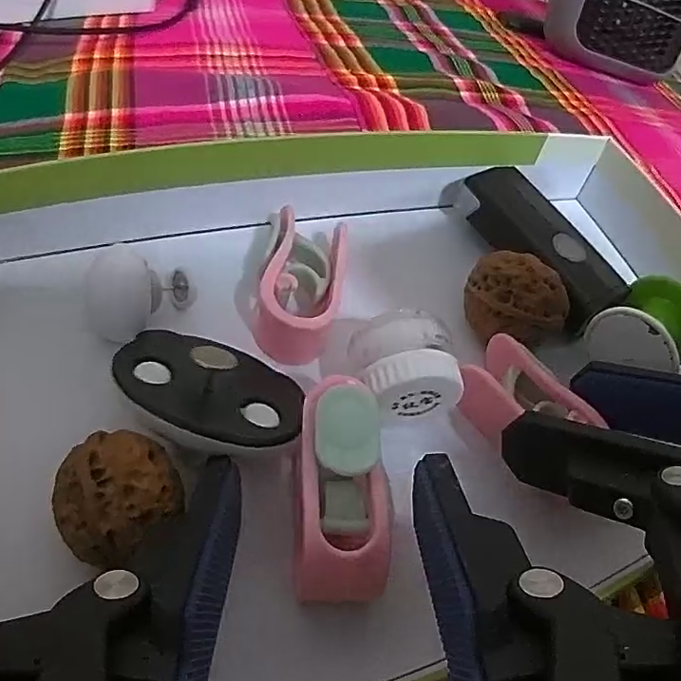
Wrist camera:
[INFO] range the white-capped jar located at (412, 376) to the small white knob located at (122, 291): 74mm
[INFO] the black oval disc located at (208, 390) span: 46mm
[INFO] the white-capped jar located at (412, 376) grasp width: 23mm
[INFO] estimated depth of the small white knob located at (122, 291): 140mm
